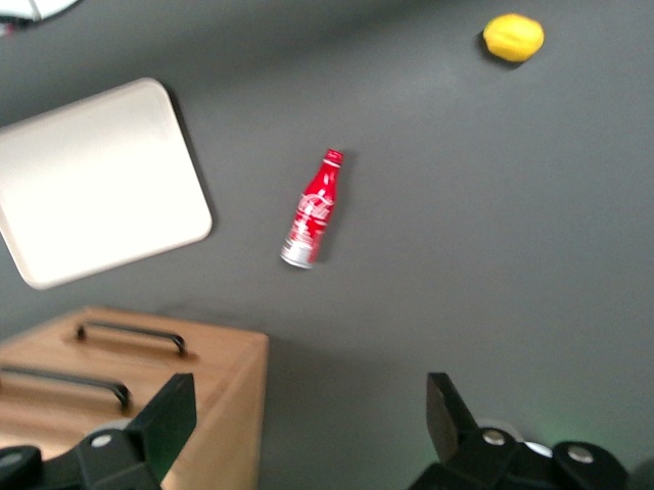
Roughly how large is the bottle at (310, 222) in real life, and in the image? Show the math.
Actual span ≈ 18.5 cm
Edges: (295, 264), (336, 151)
Apparent span = √((336 - 295)² + (264 - 151)²) = 120 px
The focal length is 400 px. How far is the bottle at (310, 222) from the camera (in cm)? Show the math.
Distance = focal length × actual span / apparent span = 400 × 18.5 / 120 = 61.7 cm
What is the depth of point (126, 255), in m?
0.664
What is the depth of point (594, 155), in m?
0.573
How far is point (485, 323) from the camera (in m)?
0.631
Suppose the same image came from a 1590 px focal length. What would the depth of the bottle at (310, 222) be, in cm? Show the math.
Distance = focal length × actual span / apparent span = 1590 × 18.5 / 120 = 245.1 cm
